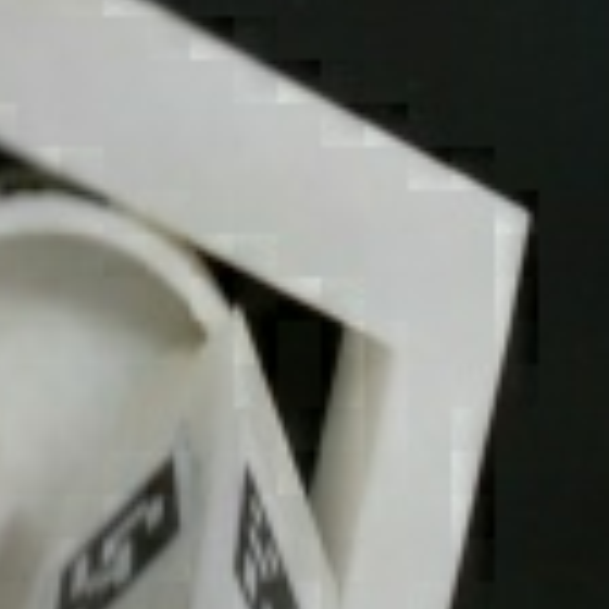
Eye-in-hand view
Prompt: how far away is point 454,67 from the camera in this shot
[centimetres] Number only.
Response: 18.1

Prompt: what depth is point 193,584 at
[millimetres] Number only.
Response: 96

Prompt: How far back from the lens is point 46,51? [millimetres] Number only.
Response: 135

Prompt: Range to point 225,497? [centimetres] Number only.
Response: 11.4

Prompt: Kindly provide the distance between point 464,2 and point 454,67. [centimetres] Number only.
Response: 0.8

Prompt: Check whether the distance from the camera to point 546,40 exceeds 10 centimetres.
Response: Yes

